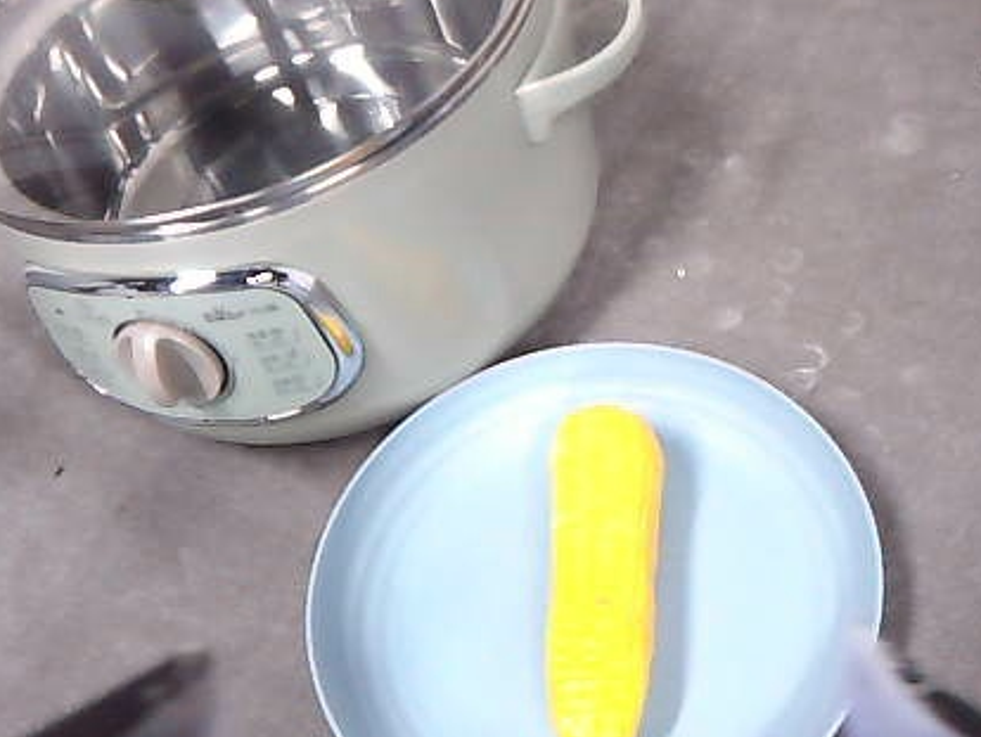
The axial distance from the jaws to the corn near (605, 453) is 236 millimeters.
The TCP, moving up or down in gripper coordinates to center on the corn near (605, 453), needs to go 59 millimeters down.
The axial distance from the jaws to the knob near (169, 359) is 245 millimeters.
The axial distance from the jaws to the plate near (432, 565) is 248 millimeters.
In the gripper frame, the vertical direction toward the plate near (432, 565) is down.
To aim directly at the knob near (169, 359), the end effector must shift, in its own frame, down.
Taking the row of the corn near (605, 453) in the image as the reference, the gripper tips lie below it.
